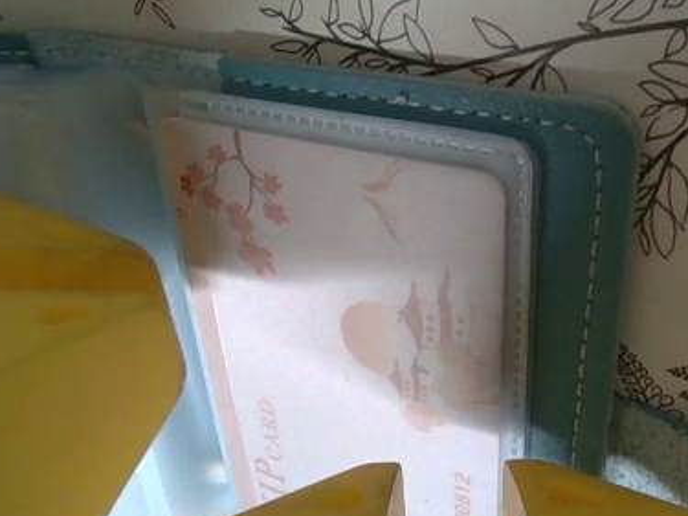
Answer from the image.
- Give me the range from the camera to the spot at pixel [314, 197]. [centimeters] Use a full sentence.
- The spot at pixel [314, 197] is at a depth of 10.0 centimeters.
- Calculate the distance from the spot at pixel [202, 261] to the spot at pixel [314, 197]. [centimeters] Use a full sentence.
- The segment joining the spot at pixel [202, 261] and the spot at pixel [314, 197] has a length of 2.8 centimeters.
- Looking at this photo, what's the depth of the spot at pixel [85, 103] in centimeters? Use a full sentence.
- The distance between the camera and the spot at pixel [85, 103] comes out to 11.5 centimeters.
- how far is it the spot at pixel [255, 234] to the spot at pixel [85, 103]
[centimeters] Reply in plain English.
- Straight-line distance, the spot at pixel [255, 234] to the spot at pixel [85, 103]: 3.4 centimeters.
- Depth reading at the spot at pixel [358, 476] in centimeters? Use a full sentence.
- The camera depth at the spot at pixel [358, 476] is 8.7 centimeters.
